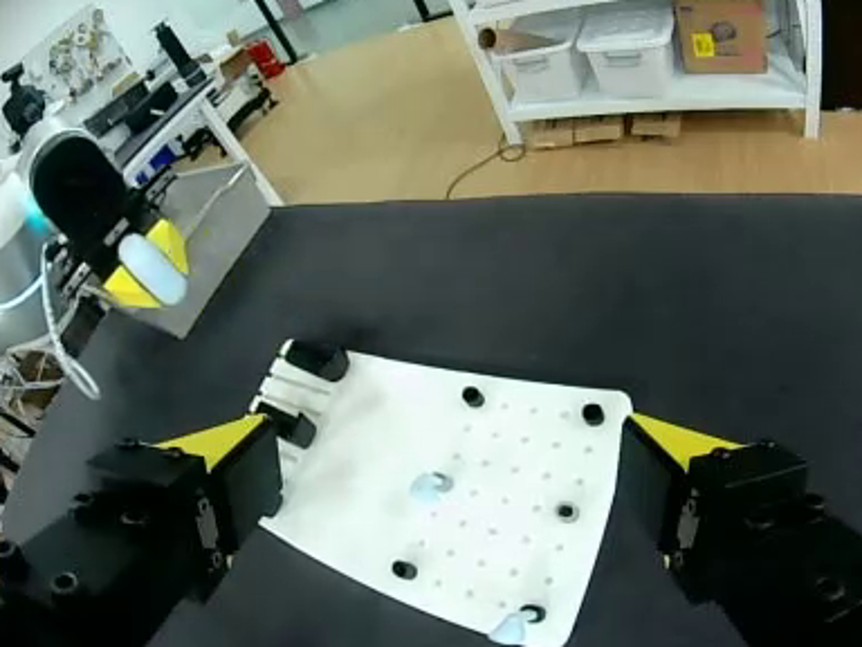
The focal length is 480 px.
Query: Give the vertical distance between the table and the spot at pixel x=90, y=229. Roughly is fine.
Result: 20 centimetres
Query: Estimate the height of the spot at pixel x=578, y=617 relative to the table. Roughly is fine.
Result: 0 centimetres
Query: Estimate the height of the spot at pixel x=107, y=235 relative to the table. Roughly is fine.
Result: 19 centimetres
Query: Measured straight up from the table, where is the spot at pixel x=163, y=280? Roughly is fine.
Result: 16 centimetres
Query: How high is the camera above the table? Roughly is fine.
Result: 27 centimetres
